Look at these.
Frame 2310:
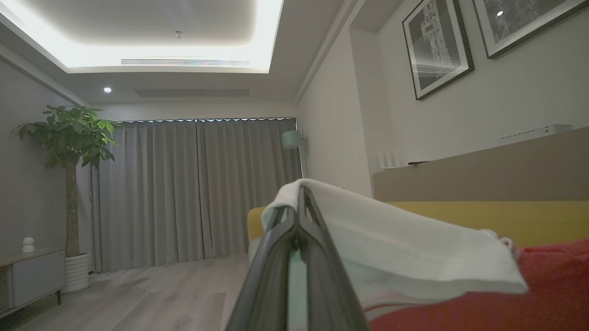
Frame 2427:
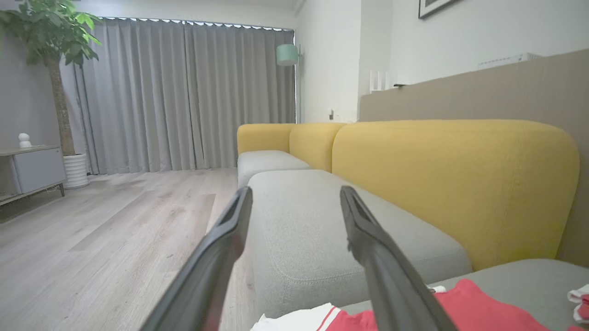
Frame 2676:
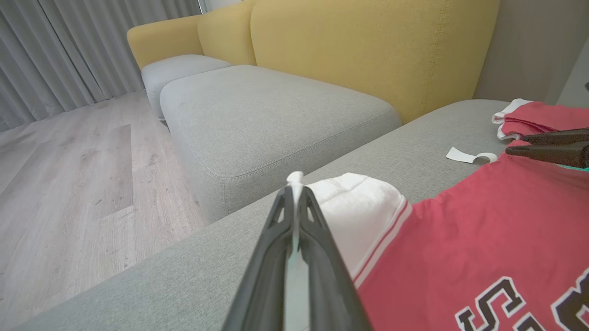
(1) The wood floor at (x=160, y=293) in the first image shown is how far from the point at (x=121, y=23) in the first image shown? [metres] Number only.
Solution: 2.48
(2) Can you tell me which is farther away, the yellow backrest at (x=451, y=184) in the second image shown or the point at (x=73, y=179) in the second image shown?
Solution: point at (x=73, y=179) in the second image shown
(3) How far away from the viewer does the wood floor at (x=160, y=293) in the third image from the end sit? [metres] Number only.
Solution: 1.97
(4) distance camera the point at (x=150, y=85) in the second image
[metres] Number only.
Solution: 2.99
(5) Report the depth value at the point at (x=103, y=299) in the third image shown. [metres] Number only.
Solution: 0.23
